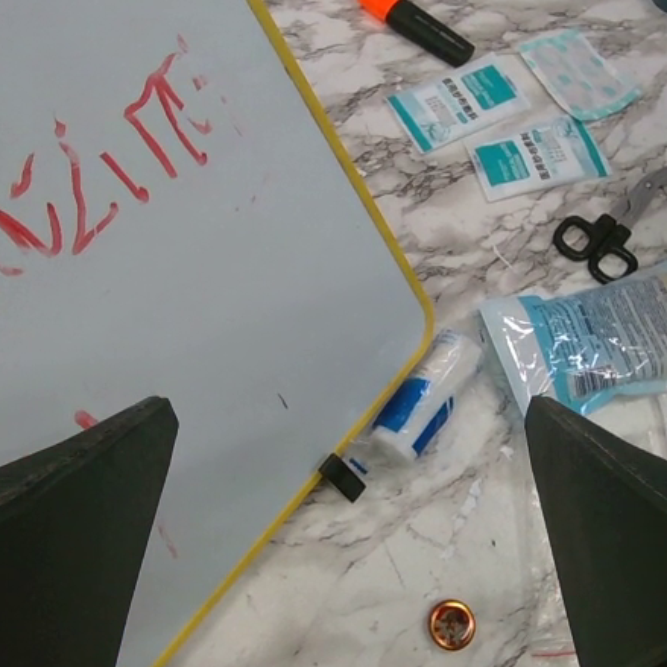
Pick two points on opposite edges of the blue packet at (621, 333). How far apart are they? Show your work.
True size ≈ 7.5 cm
Endpoints: (609, 284), (637, 394)
Apparent size = √((637 - 609)² + (394 - 284)²) = 114 px
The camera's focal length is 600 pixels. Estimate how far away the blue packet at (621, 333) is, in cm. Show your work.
Depth = focal length × true size / apparent size = 600 × 7.5 / 114 = 39.5 cm
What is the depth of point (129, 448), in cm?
12.3
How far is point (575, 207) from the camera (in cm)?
43.5
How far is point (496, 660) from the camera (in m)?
0.33
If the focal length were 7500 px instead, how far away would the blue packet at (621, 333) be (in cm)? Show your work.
Depth = focal length × true size / apparent size = 7500 × 7.5 / 114 = 493.4 cm
